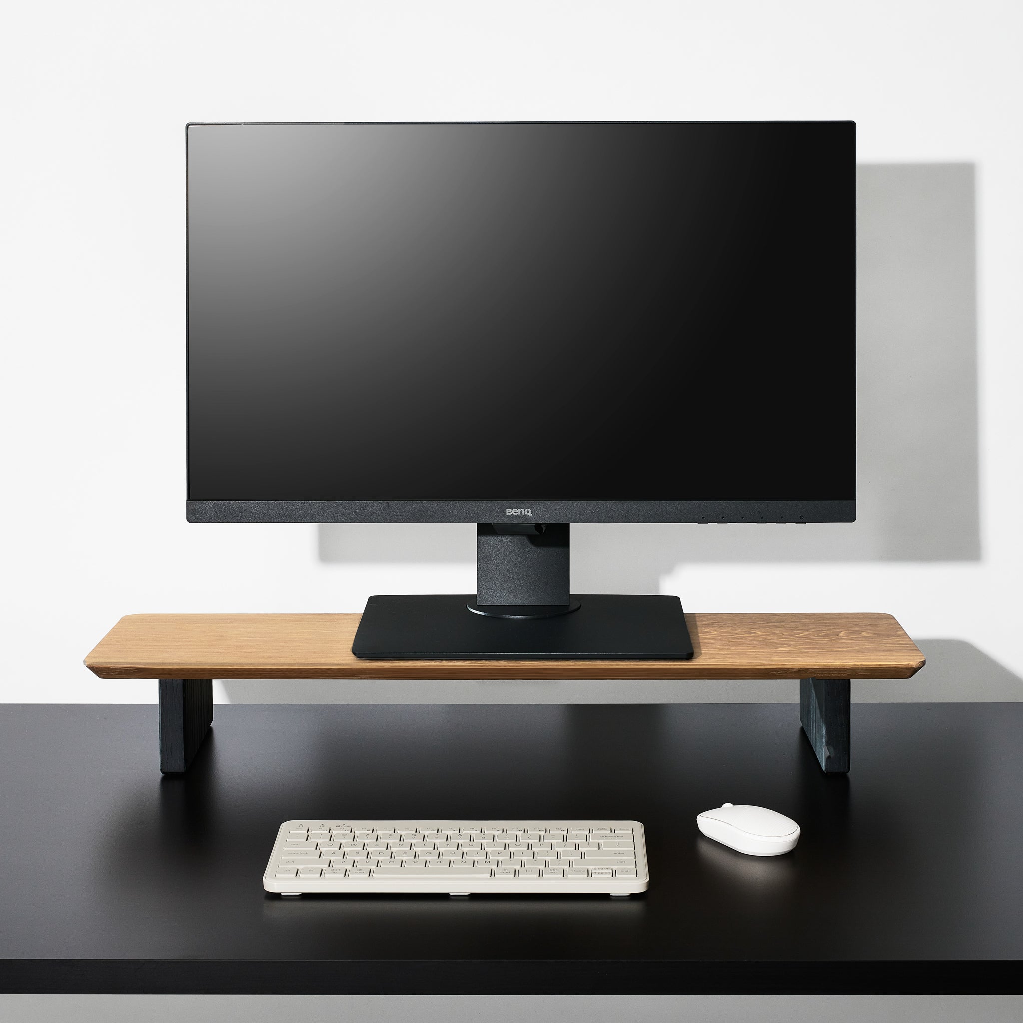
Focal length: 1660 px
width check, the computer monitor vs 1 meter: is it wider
No.
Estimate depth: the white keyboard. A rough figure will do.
1.2 meters from the camera.
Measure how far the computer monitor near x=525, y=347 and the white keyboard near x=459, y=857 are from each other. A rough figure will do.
Looks like 0.4 meters.
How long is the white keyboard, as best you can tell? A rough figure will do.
Roughly 0.3 meters.
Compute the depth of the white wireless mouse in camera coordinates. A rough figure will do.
Depth: 1.3 meters.
